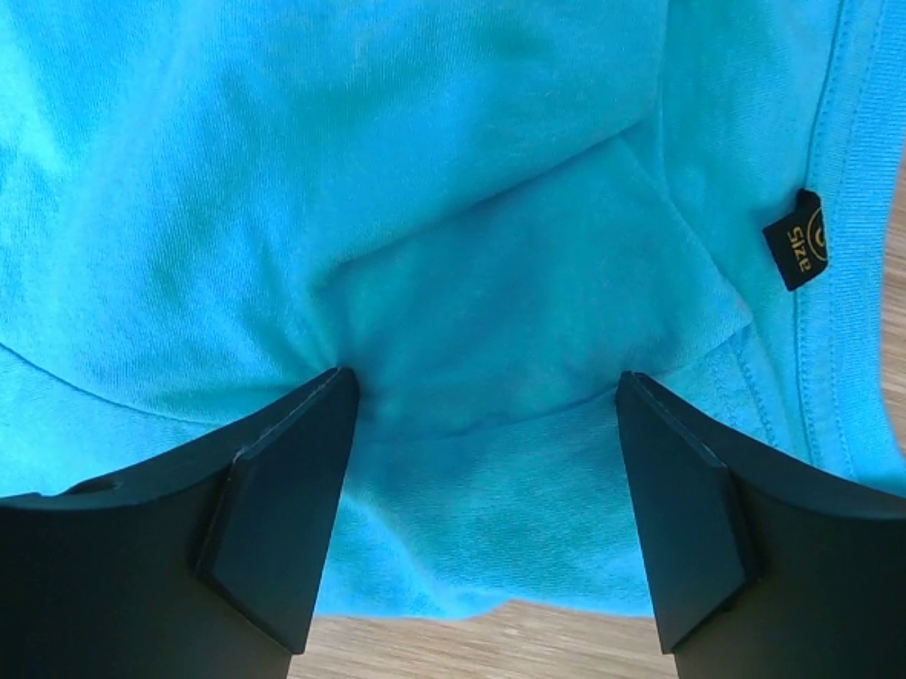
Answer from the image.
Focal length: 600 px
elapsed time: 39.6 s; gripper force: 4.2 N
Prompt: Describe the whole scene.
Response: A bright blue piece of clothing with folds and stitched seams fills most of the view, with a small tag near its ribbed edge on the right. Two dark gripper fingers reach in from the lower left and lower right. A light brown wood-grain surface shows at the bottom and along the right edge.

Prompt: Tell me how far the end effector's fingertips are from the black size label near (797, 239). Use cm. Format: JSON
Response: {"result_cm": 8.1}

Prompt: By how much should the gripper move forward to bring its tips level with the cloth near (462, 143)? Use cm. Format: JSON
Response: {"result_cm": 2.7}

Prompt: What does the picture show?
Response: A crumpled blue garment lies on a wood-grain surface beneath two dark gripper fingers.

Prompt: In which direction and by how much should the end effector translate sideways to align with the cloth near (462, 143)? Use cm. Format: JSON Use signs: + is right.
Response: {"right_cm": -0.4}

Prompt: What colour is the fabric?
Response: Bright turquoise blue.

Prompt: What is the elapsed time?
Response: The elapsed time is 39.6 s.

